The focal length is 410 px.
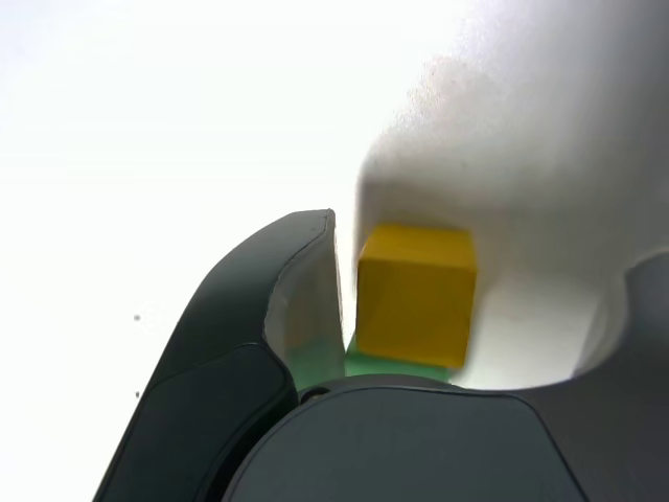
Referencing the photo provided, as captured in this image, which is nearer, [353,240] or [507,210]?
[507,210]

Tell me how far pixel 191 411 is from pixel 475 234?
137 millimetres

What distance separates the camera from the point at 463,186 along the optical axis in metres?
0.163

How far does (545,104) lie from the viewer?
14.5 cm

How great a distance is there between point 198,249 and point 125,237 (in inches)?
1.71

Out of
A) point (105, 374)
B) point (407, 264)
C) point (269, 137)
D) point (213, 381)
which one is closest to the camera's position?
point (213, 381)

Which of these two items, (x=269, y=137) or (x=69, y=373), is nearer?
(x=269, y=137)

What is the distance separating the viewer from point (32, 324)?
0.263 meters

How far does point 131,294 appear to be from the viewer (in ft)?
0.759

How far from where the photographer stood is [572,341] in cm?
17.5

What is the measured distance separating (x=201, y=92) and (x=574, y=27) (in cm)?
14.5

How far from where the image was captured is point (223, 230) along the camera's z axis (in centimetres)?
20.0

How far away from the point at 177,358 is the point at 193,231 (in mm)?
141

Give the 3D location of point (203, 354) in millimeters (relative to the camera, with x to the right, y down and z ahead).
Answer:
(-23, 18, 73)

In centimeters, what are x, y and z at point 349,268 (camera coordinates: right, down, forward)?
(0.8, 0.8, 18.9)

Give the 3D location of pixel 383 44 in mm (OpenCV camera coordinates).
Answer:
(19, -78, 152)

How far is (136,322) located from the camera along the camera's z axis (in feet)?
0.782

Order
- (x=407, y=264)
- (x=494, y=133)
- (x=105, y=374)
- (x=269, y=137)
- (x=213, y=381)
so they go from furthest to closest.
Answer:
1. (x=105, y=374)
2. (x=269, y=137)
3. (x=494, y=133)
4. (x=407, y=264)
5. (x=213, y=381)

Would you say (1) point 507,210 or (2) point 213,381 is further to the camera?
(1) point 507,210

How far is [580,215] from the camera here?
0.511 feet

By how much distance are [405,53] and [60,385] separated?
301 millimetres

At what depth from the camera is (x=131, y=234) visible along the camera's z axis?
0.216 metres

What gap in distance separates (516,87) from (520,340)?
106mm
